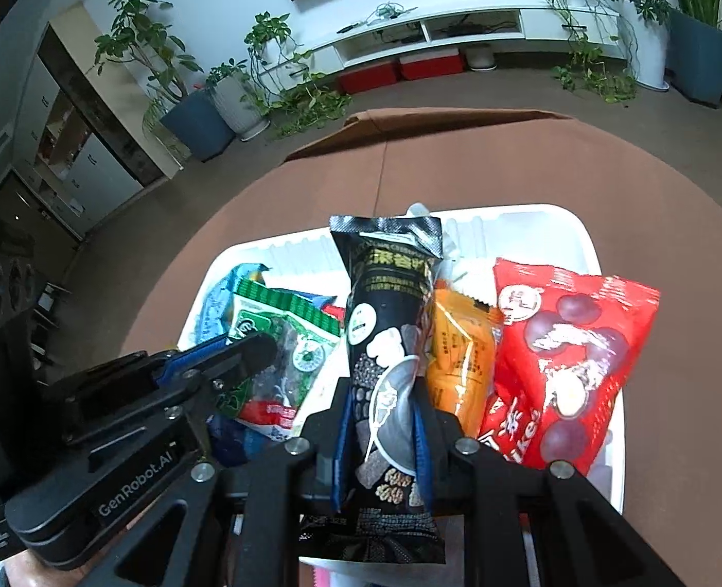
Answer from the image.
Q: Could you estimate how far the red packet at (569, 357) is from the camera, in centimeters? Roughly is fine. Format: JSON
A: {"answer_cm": 9}
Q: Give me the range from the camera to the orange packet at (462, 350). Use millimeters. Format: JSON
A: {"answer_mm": 106}
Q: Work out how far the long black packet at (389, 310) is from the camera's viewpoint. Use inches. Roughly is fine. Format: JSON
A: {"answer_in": 4}
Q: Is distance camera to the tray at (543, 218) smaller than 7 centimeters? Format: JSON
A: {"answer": false}
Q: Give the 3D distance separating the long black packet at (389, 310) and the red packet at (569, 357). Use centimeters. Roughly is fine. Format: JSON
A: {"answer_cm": 6}
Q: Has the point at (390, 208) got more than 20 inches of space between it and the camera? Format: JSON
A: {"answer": false}
